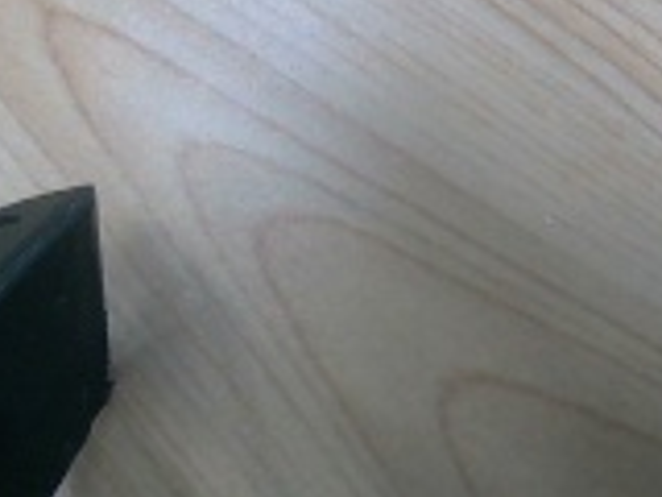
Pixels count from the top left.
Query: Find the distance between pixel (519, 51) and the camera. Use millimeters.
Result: It's roughly 122 mm from the lens.
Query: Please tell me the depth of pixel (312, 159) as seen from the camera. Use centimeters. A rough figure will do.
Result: It's about 12 cm away.
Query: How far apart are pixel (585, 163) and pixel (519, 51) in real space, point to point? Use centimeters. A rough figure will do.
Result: I'd say 2 cm.
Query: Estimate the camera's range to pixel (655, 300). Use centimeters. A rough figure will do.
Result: 11 cm from the camera.
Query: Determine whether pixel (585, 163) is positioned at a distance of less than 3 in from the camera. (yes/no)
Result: No
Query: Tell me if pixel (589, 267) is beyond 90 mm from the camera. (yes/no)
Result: Yes
